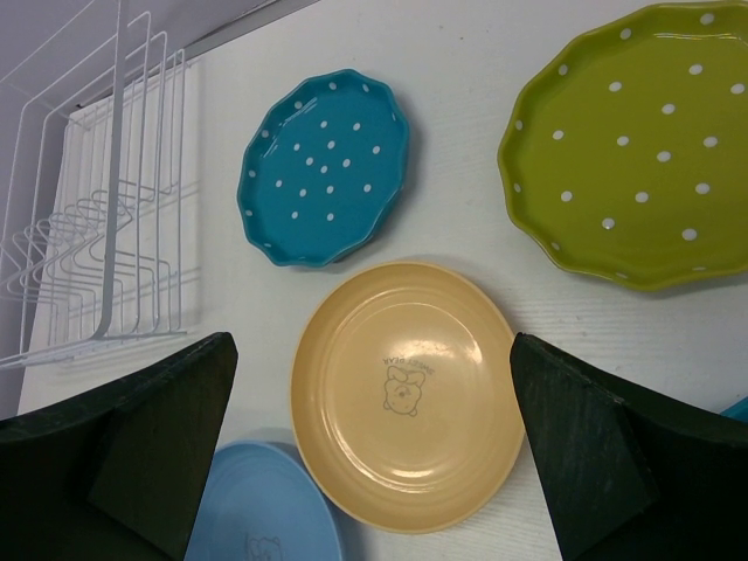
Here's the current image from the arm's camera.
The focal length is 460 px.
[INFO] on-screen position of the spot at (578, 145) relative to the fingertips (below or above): above
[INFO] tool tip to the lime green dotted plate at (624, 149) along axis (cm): 19.1
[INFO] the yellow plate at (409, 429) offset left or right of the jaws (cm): 3.0 right
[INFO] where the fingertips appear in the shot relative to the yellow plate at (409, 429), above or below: above
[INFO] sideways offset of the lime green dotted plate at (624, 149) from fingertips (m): 0.173 right
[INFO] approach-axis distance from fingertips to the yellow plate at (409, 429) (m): 0.064
